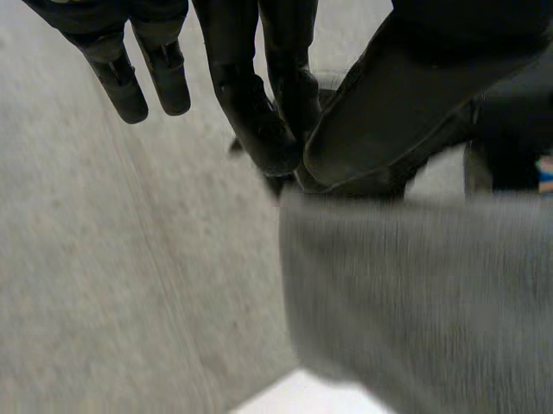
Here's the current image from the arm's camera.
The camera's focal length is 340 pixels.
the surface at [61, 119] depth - 62 centimetres
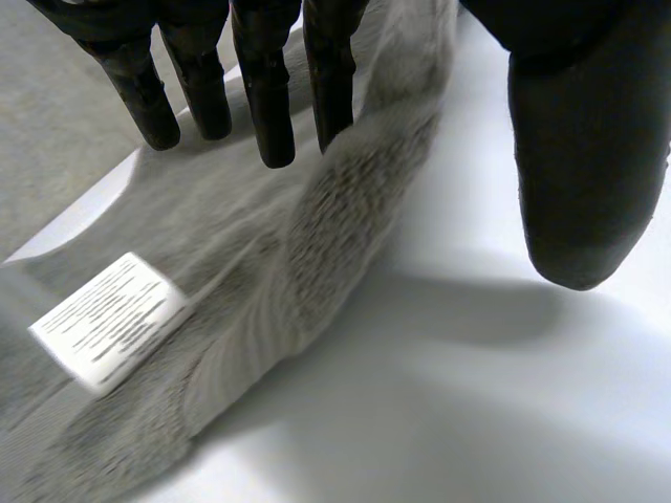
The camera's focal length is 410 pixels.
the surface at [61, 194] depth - 59 centimetres
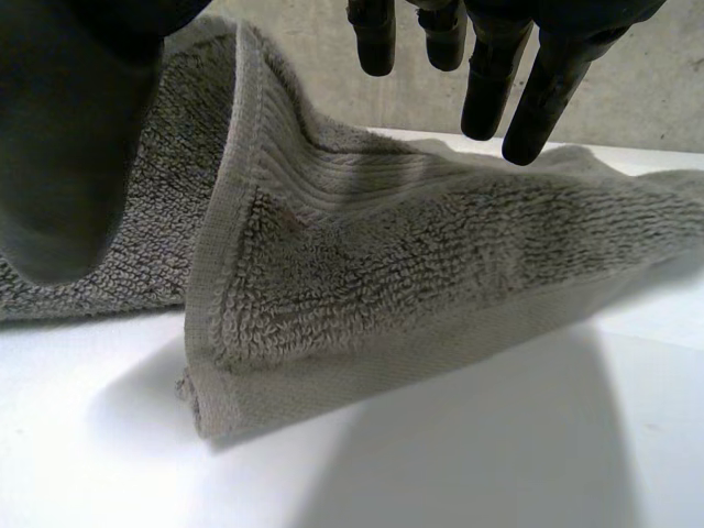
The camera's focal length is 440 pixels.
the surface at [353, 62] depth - 69 centimetres
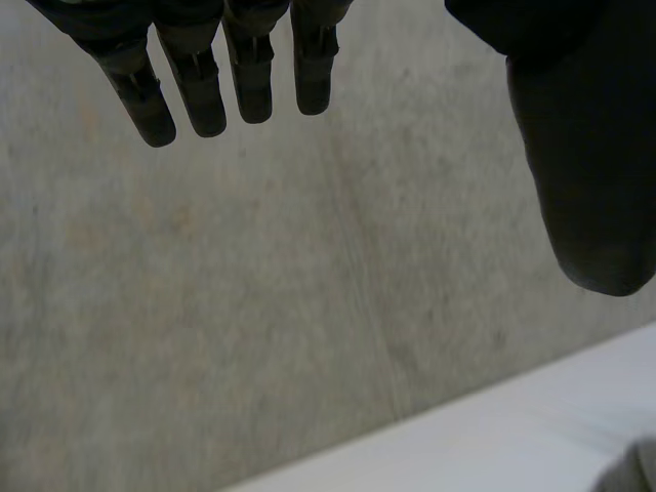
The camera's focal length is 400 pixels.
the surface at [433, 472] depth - 52 centimetres
